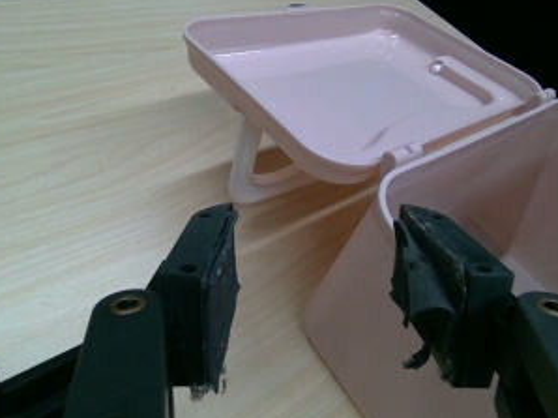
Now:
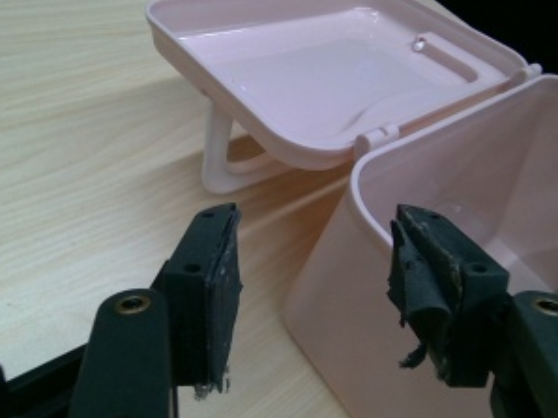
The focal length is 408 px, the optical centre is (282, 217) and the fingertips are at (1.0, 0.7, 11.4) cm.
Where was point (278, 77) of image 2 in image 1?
[304, 94]
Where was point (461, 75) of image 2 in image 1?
[477, 98]
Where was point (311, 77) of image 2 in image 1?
[335, 95]
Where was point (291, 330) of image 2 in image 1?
[310, 336]
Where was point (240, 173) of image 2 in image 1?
[265, 184]
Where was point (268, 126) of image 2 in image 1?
[298, 140]
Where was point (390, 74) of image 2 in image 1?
[409, 94]
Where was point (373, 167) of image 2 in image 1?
[397, 183]
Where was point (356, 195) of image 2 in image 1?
[384, 209]
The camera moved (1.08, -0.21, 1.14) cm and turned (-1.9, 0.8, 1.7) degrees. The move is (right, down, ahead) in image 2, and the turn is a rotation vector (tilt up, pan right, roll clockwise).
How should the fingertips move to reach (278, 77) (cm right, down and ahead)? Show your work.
In image 1: (304, 94)
Lens distortion: small
With the camera's turn undone = (304, 94) rotated by (1.9, -0.8, -1.7) degrees = (295, 79)
Disparity in x = 295 - 278 = 17 px
Pixels from centre = 295 - 282 = 13 px
Depth = (focal length · move right - pixels from centre · move ahead) / disparity = (408 · 1.08 - 13 · 1.14) / 17 = (440.64 - 14.82) / 17 = 425.82 / 17 = 25.0 cm
Right of the camera = (x - centre x) · depth / focal length = (278 - 282) · 25.0 / 408 = -0.2 cm
Down from the camera = (y - centre y) · depth / focal length = (77 - 217) · 25.0 / 408 = -8.6 cm
From the fingertips = (right, down, depth) - fingertips = (-0.2, -8.6, 25.0) - (1.0, 0.7, 11.4) = (-1.2, -9.3, 13.6) cm
Between the fingers? no
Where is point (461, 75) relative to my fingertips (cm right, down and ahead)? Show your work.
In image 1: (477, 98)
Lens distortion: small
With the camera's turn undone = (477, 98) rotated by (1.9, -0.8, -1.7) degrees = (468, 78)
Disparity in x = 468 - 461 = 7 px, too small to triangulate
Depth by eye ≈ 29.2 cm
Right of the camera = (x - centre x) · depth / focal length = (461 - 282) · 29.2 / 408 = 12.8 cm
Down from the camera = (y - centre y) · depth / focal length = (75 - 217) · 29.2 / 408 = -10.2 cm
From the fingertips = (right, down, depth) - fingertips = (12.8, -10.2, 29.2) - (1.0, 0.7, 11.4) = (11.8, -10.9, 17.8) cm
Between the fingers? no
